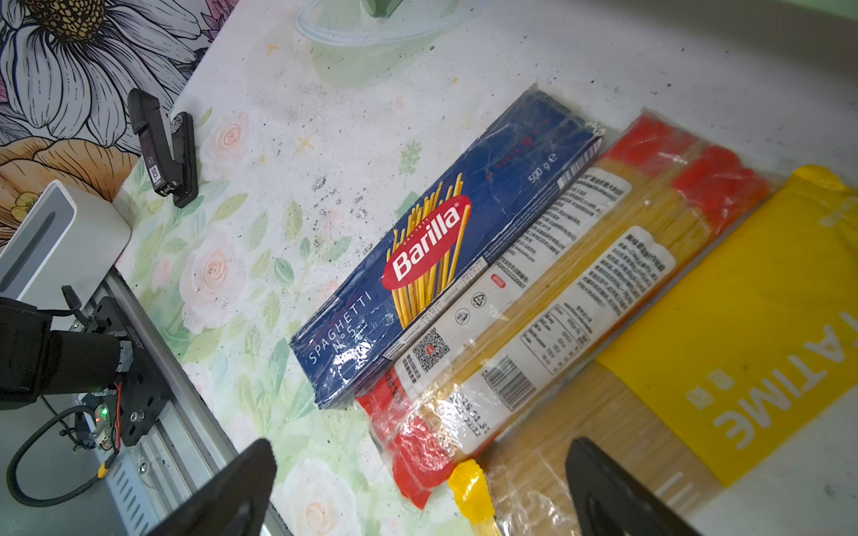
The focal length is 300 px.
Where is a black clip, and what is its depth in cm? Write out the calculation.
Position in the image: (162, 148)
Edges: (152, 95), (190, 201)
Apparent size = √((190 − 152)² + (201 − 95)²) = 113 px
True size ≈ 15.3 cm
Depth = focal length × true size / apparent size = 300 × 15.3 / 113 = 40.6 cm
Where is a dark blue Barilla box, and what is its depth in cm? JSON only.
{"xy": [446, 246], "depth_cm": 20.9}
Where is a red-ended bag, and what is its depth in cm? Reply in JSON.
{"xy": [557, 278], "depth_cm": 18.9}
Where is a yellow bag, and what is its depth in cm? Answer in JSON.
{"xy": [743, 325], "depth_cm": 15.3}
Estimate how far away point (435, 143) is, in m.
0.283
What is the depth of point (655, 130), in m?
0.193
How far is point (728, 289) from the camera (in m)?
0.160
